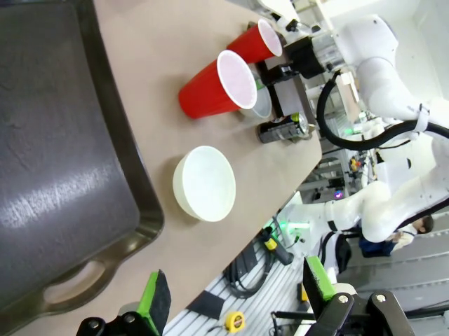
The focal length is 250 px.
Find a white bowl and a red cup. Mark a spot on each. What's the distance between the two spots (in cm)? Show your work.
White bowl: at (203, 178), depth ≈ 37.2 cm
Red cup: at (223, 87), depth ≈ 34.0 cm
Offset in the image plane ≈ 13.0 cm
Depth offset = 37.2 - 34.0 = 3.2 cm
Total distance = sqrt(offset in the image plane^2 + depth offset^2) = sqrt(13.0^2 + 3.2^2) = 13.4 cm
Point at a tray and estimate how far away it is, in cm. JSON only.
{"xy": [80, 203], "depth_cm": 25.7}
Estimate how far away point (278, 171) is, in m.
0.655
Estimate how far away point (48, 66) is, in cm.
23.9
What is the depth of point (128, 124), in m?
0.299
